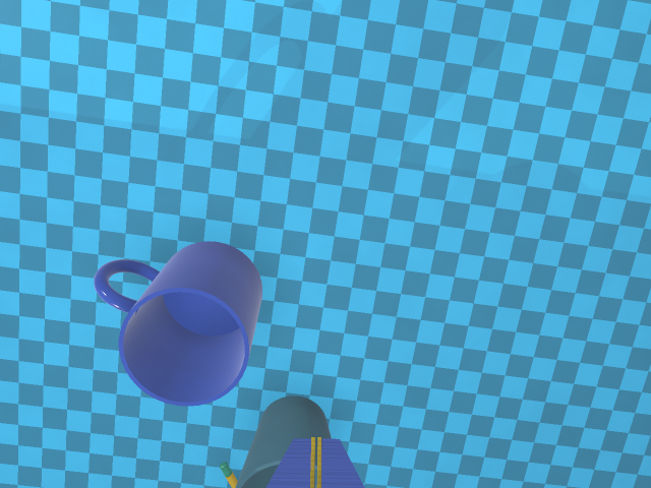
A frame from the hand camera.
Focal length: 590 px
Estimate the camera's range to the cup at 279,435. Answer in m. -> 0.458 meters.
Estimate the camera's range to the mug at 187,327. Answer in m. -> 0.505 meters.
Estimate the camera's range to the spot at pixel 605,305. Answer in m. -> 0.513 meters.
